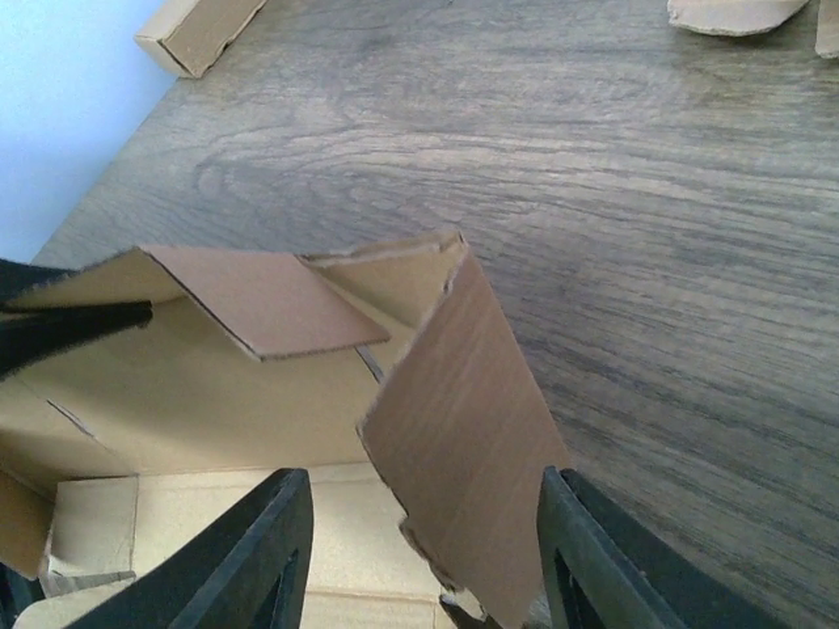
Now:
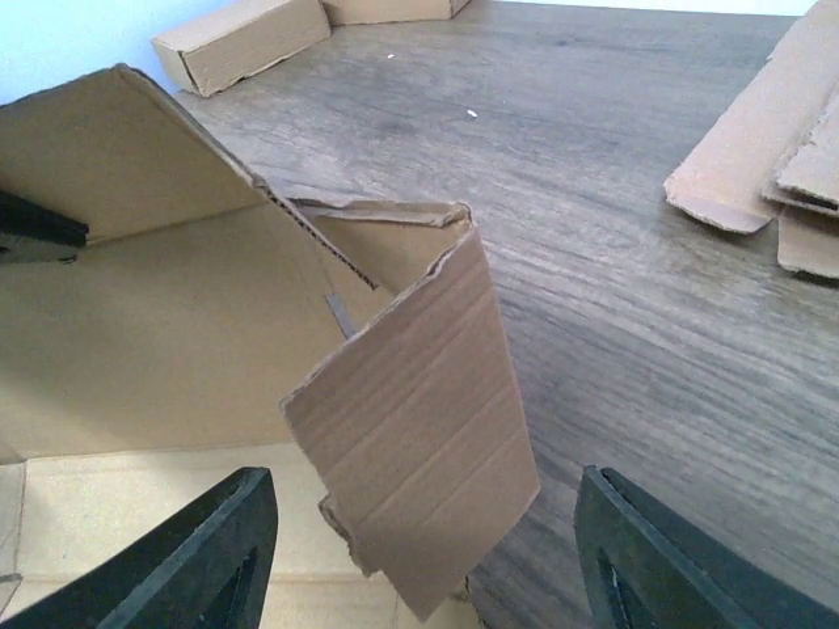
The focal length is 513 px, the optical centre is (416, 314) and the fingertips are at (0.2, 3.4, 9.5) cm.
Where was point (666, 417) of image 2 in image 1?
[697, 276]
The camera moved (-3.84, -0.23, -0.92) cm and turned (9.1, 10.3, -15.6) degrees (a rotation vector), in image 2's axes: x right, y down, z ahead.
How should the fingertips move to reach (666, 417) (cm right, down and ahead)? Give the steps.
In image 1: (697, 276)
Lens distortion: small
With the camera's turn undone = (697, 276) rotated by (-9.1, -10.3, 15.6) degrees = (579, 417)
Disparity in x = 579 - 666 = -87 px
Pixels from centre = 579 - 416 = 163 px
Depth = (focal length · move right - pixels from centre · move ahead) / disparity = (513 · (-3.84) - 163 · (-0.92)) / (-87) = (-1969.92 - (-149.96)) / (-87) = -1819.96 / (-87) = 20.9 cm
Right of the camera = (x - centre x) · depth / focal length = (666 - 416) · 20.9 / 513 = 10.2 cm
Down from the camera = (y - centre y) · depth / focal length = (417 - 314) · 20.9 / 513 = 4.2 cm
From the fingertips = (right, down, depth) - fingertips = (10.2, 4.2, 20.9) - (0.2, 3.4, 9.5) = (10.0, 0.8, 11.4) cm
Between the fingers? no
